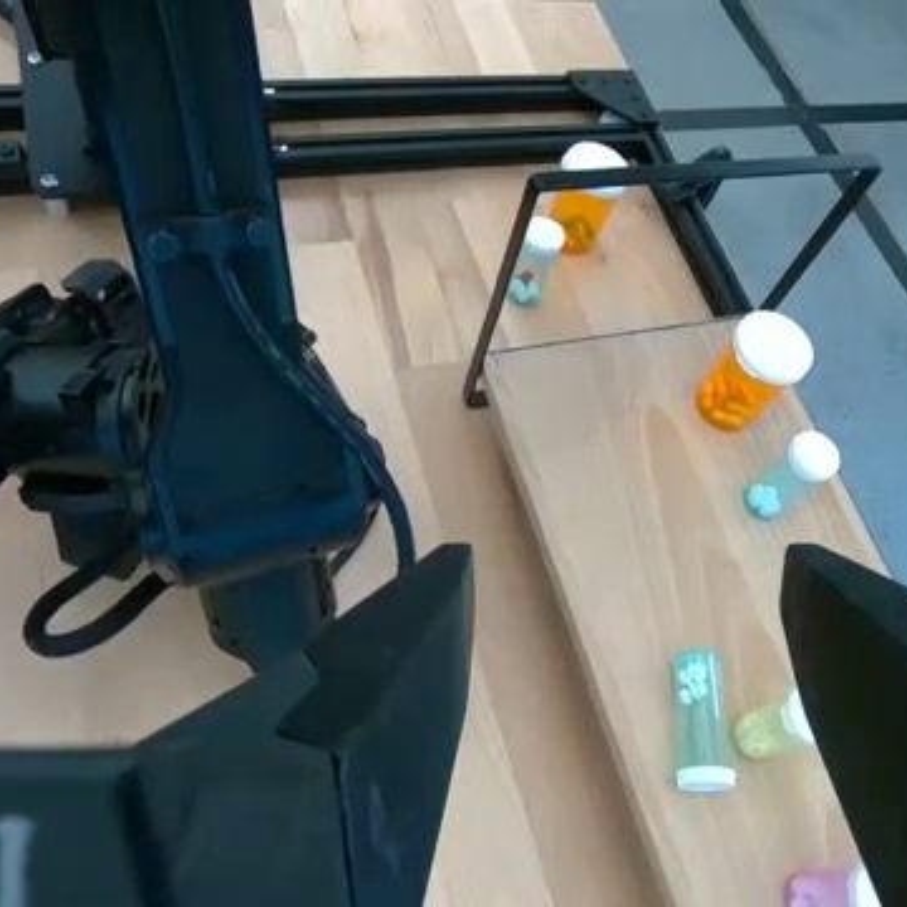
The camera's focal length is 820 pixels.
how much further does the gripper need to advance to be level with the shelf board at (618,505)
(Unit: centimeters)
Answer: 31.5 centimeters.
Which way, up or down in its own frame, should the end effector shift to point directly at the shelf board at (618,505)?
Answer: Down.
